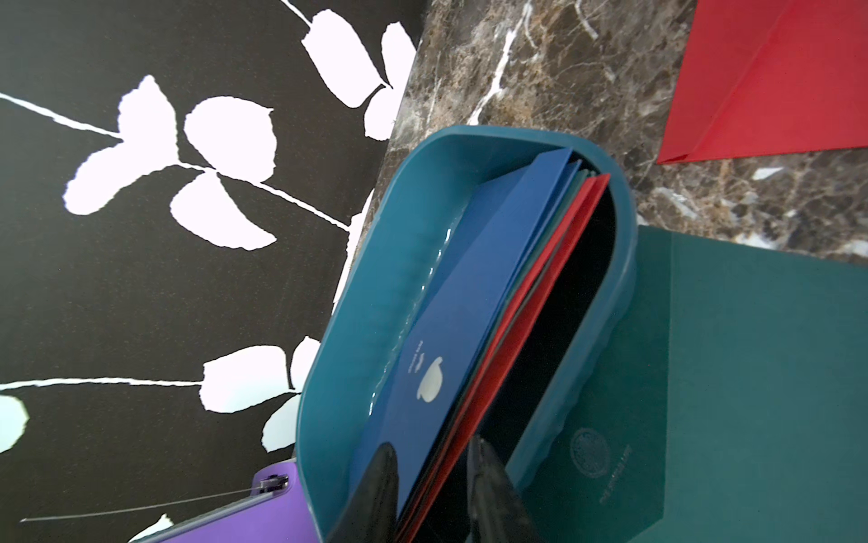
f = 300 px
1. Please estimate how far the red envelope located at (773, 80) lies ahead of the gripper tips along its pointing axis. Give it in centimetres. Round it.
Approx. 10 cm.
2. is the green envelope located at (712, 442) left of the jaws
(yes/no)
No.
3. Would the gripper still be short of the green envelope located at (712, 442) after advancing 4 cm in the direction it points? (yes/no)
No.
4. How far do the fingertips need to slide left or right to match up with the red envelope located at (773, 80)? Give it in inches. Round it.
Right: 6 in.
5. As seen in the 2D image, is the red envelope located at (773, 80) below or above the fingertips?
Above.
